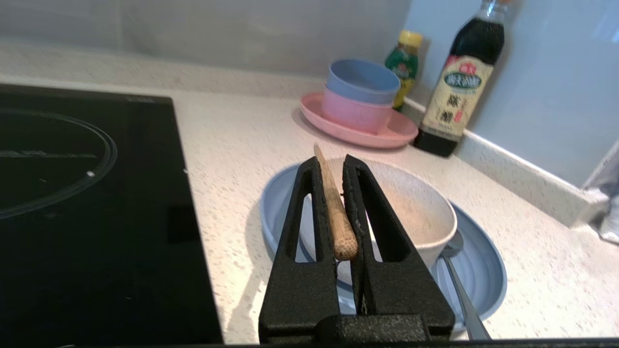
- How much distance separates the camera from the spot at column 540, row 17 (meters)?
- 0.416 meters
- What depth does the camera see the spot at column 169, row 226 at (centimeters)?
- 23.9 centimeters
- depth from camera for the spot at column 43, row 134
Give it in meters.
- 0.318 meters
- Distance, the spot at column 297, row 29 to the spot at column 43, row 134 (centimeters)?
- 41.8 centimeters
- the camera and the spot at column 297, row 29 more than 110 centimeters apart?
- no
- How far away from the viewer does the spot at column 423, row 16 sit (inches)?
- 23.2 inches
